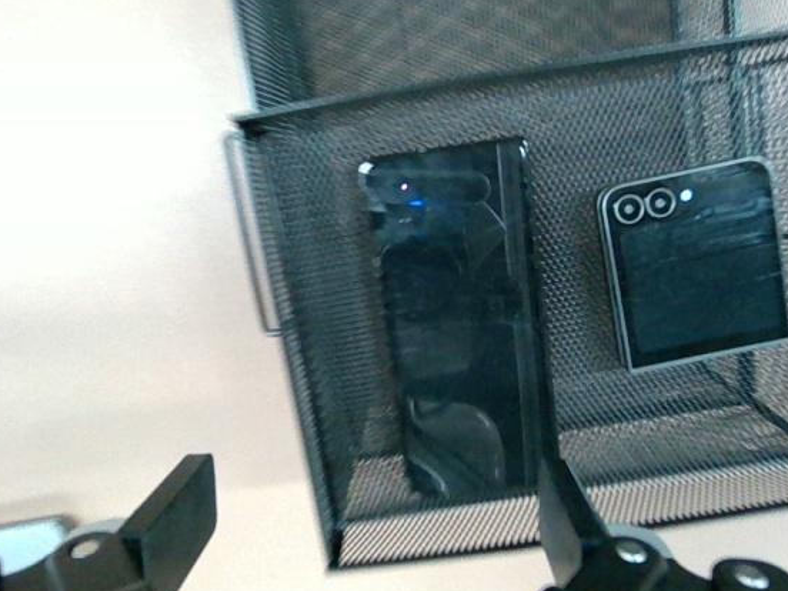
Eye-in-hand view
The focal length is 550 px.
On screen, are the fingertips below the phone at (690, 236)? Yes.
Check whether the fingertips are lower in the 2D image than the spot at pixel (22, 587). No.
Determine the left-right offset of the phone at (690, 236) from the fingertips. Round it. Right 13 cm.
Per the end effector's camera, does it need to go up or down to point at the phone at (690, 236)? Up.
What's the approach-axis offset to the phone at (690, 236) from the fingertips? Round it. Around 8 cm.
